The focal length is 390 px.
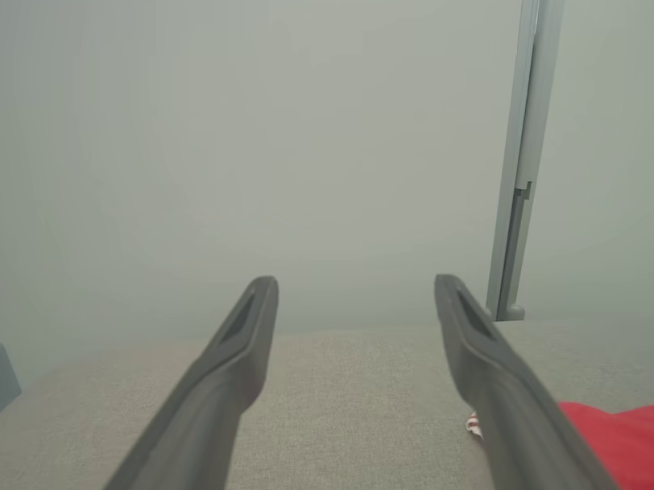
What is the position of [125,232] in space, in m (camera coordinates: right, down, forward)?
(-0.357, -0.021, 0.731)

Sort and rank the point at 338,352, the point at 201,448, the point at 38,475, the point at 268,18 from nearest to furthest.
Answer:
1. the point at 201,448
2. the point at 38,475
3. the point at 338,352
4. the point at 268,18

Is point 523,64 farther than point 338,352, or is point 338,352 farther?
point 523,64

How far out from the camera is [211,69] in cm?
67.4

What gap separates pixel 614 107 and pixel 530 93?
0.171m

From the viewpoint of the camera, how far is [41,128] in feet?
2.236

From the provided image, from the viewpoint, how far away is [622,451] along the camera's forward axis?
24.3 cm

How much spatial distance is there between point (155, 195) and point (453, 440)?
0.625 metres

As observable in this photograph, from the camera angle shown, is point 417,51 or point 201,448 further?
point 417,51

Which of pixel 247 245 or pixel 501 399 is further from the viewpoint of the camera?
pixel 247 245

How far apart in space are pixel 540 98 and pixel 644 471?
677mm

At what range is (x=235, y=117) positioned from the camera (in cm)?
69.3

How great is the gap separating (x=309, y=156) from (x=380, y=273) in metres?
0.259

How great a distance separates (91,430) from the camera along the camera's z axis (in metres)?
0.359

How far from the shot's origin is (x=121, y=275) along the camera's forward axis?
0.751 metres

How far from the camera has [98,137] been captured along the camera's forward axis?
69.0 centimetres

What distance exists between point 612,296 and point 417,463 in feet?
2.521

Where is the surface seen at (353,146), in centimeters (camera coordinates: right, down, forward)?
(4.9, -17.8, 71.3)

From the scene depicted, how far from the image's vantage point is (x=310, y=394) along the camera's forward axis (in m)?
0.383

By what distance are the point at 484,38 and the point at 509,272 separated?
0.451m

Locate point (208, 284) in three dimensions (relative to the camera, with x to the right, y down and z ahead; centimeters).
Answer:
(-22.2, 7.5, 76.2)

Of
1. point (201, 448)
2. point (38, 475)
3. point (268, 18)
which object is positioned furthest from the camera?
point (268, 18)

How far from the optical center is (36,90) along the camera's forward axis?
0.667 m
